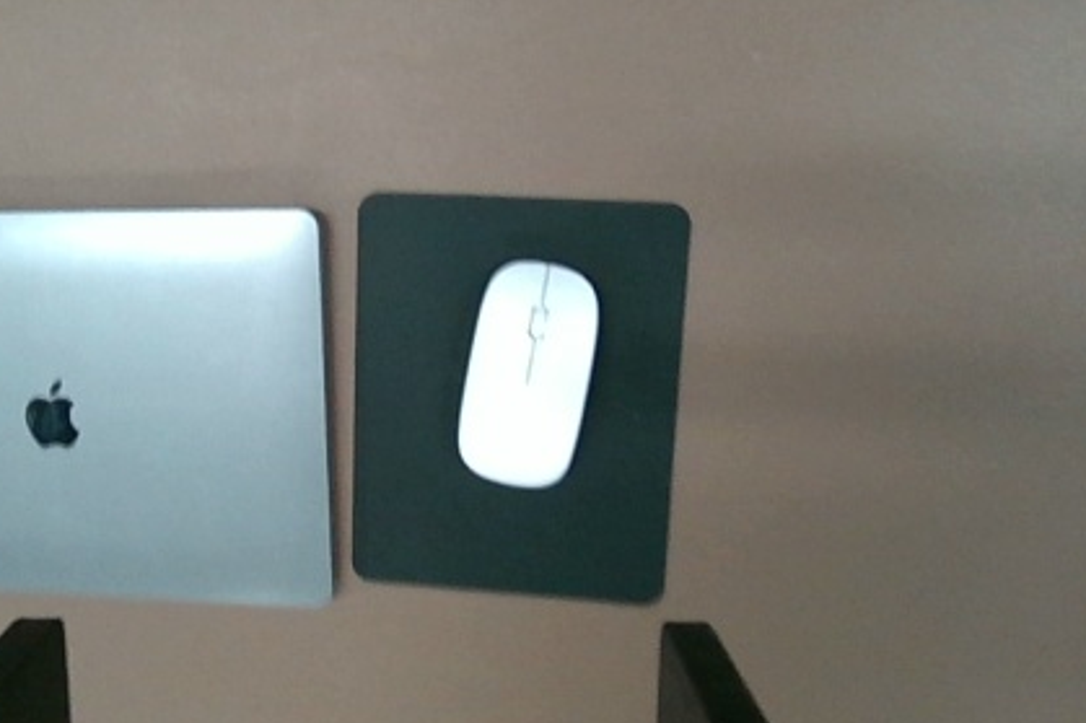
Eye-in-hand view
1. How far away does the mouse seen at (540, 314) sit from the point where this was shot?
I'd estimate 0.483 m.
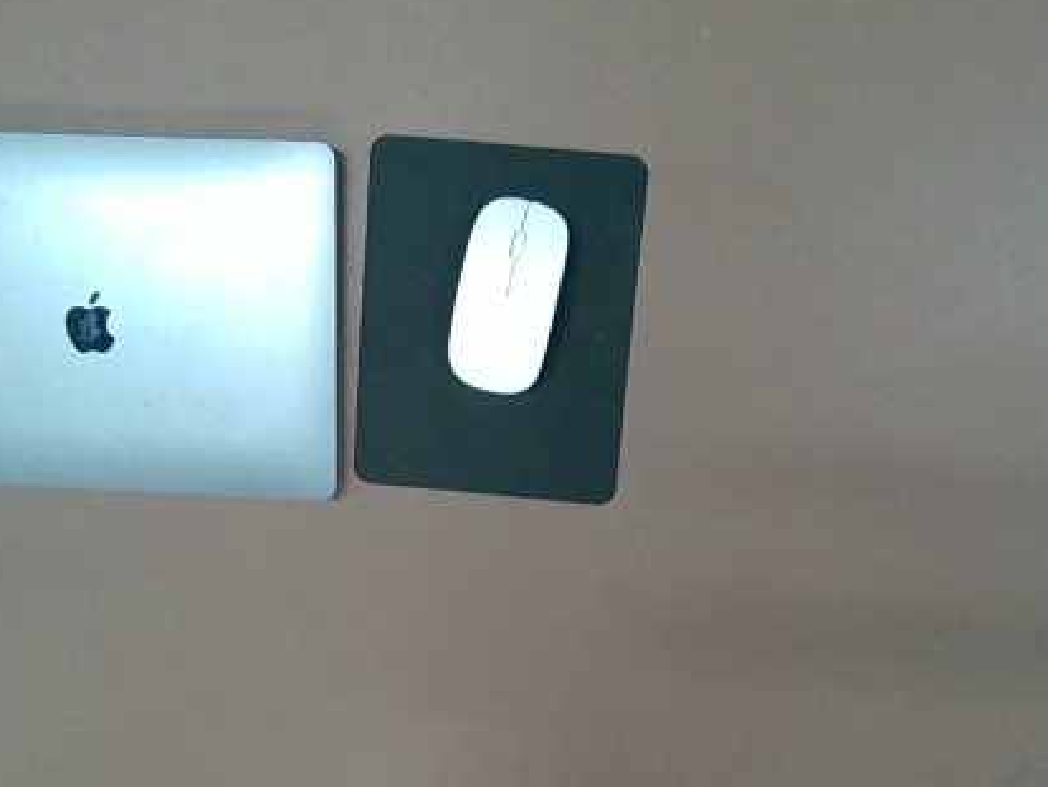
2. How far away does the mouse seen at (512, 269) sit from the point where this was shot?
I'd estimate 0.567 m.
